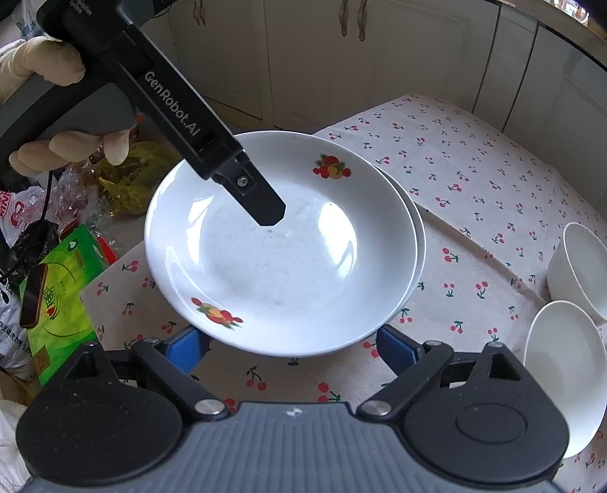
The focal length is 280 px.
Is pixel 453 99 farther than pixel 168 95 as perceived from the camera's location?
Yes

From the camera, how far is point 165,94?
0.086 m

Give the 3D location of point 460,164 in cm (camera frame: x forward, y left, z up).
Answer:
(29.0, -20.6, 11.9)

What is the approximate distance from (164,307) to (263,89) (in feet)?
3.581

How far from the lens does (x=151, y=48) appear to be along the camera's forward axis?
7.7 centimetres

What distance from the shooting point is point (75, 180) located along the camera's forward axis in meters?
0.883

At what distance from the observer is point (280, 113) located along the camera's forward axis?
3.402 ft

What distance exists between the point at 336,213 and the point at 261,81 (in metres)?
1.057

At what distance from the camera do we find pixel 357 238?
18.6 centimetres

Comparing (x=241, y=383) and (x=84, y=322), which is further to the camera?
(x=84, y=322)

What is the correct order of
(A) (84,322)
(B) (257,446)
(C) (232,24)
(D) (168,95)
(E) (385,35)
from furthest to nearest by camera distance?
(C) (232,24) > (E) (385,35) > (A) (84,322) > (D) (168,95) > (B) (257,446)

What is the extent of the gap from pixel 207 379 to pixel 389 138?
12.95 inches

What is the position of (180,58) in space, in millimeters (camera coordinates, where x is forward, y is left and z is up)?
(1243, 665, 1187)

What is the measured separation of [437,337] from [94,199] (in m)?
1.007

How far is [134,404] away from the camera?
5.2 cm

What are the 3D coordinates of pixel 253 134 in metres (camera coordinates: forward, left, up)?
(0.198, 0.030, 0.096)

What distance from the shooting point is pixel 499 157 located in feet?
0.998

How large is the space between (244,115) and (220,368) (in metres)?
1.306

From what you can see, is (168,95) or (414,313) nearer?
(168,95)

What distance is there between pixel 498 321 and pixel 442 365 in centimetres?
16.4

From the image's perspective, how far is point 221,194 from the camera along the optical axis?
0.185 m

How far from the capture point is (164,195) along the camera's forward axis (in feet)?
0.501

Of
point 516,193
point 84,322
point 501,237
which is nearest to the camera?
point 501,237
